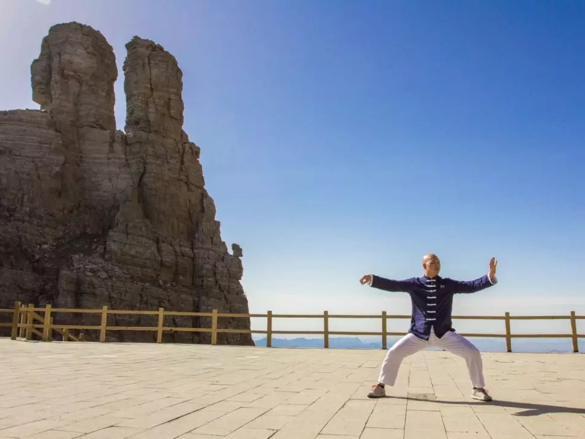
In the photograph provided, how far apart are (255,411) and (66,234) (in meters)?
52.4

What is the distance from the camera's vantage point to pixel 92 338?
1628 inches

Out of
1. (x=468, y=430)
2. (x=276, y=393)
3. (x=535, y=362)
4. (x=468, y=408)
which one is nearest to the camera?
(x=468, y=430)

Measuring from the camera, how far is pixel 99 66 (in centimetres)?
6039

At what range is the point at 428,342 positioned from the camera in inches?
233

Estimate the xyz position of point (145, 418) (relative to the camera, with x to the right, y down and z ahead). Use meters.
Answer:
(-1.41, 1.90, 4.69)

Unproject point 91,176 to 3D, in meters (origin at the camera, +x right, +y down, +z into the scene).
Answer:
(-22.68, -4.83, 55.27)

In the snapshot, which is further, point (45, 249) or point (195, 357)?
point (45, 249)

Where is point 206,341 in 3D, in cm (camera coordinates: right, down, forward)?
(-930, 1319, 5281)

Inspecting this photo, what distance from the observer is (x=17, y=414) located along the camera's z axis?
4815 mm

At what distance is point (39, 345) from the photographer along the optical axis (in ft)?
54.3

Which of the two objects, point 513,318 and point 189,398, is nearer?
point 189,398

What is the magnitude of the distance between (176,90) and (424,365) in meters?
58.3

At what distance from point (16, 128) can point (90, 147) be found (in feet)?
24.6

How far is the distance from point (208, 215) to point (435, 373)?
5411cm

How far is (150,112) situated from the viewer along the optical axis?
2348 inches

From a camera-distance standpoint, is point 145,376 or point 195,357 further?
point 195,357

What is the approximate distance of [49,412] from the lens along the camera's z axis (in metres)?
4.92

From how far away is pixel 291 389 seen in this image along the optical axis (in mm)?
6711

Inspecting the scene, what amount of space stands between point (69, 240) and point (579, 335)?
4875 cm

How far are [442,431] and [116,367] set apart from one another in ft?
23.1

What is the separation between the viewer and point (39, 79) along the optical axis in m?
57.8

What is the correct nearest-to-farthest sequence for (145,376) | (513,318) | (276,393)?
(276,393)
(145,376)
(513,318)
